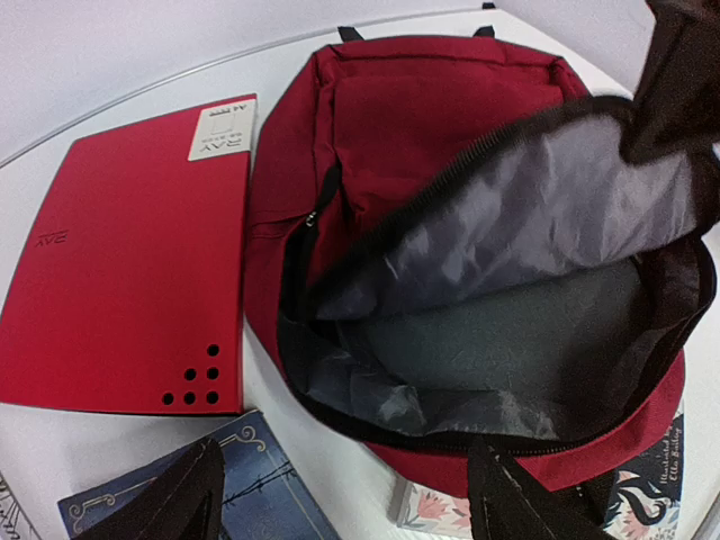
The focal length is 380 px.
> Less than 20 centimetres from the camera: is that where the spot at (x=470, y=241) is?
yes
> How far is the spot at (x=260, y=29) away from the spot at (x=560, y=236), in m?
roughly 0.506 metres
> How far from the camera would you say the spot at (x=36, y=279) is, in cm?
roughly 25.6 centimetres
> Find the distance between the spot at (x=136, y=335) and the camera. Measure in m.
roughly 0.228 metres
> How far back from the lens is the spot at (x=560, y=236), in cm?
roughly 18.6 centimetres
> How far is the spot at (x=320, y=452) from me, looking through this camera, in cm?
roughly 20.8 centimetres
